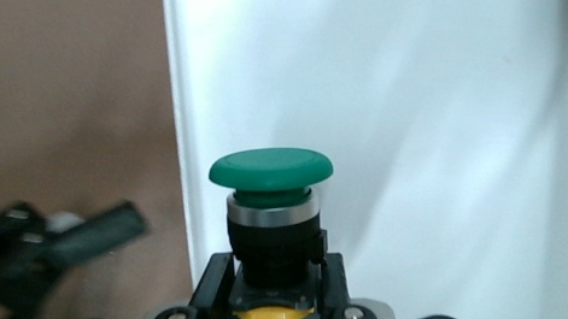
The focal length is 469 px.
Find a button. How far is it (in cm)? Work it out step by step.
Pixel: (271, 178)
Edge pixels: (210, 178), (325, 178)
Size in the image = 325 − 210 = 115 px
Actual size ≈ 3.7 cm
Depth = focal length × actual size ÷ size in the image = 469 × 3.7 ÷ 115 = 15.1 cm
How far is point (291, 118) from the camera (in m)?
0.272
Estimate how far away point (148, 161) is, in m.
0.281
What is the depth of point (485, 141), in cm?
27.2
